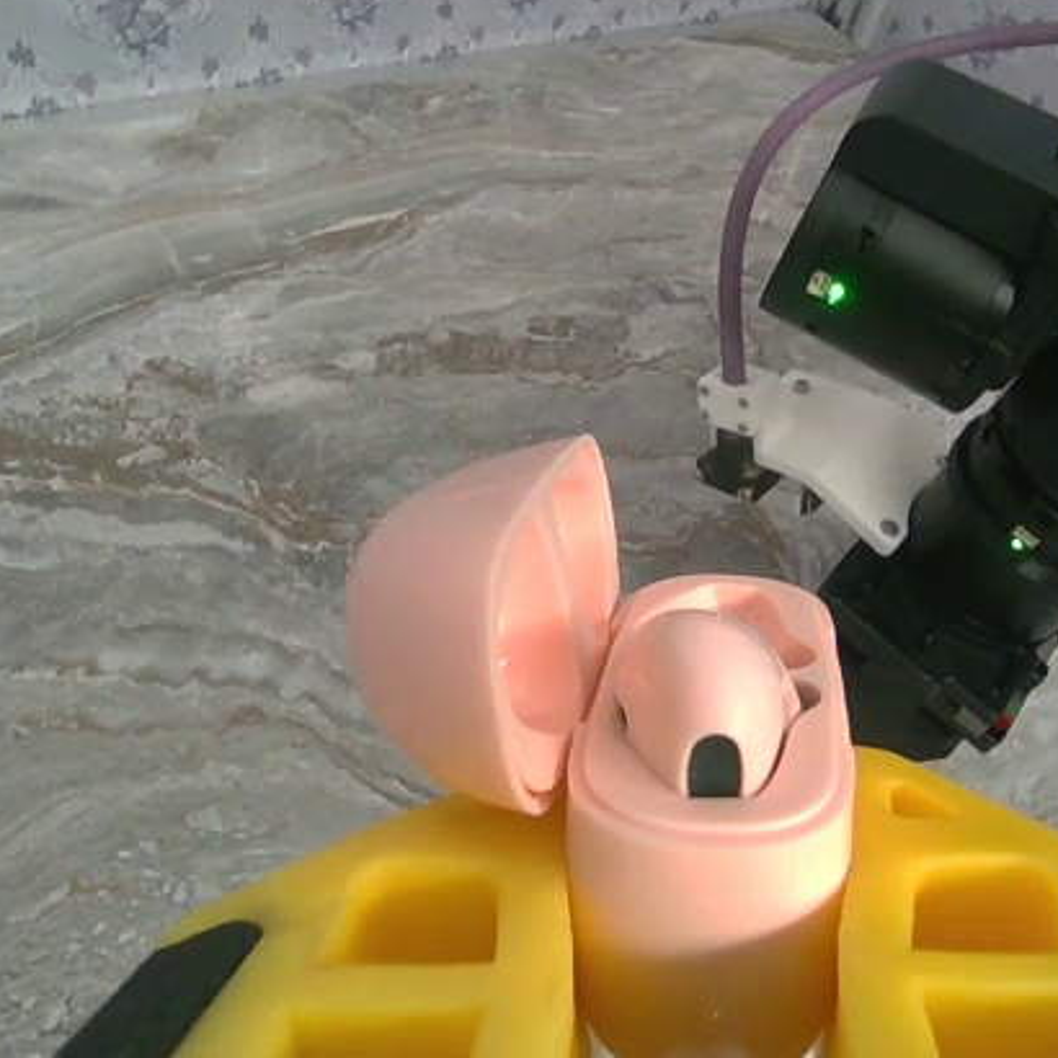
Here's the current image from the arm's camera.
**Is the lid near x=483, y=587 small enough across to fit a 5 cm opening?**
Yep.

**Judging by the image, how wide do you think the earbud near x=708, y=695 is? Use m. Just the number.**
0.013

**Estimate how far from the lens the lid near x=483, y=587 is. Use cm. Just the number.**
6.9

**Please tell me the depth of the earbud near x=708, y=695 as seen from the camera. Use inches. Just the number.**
2.7

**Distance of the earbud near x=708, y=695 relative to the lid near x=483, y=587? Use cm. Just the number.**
1.7

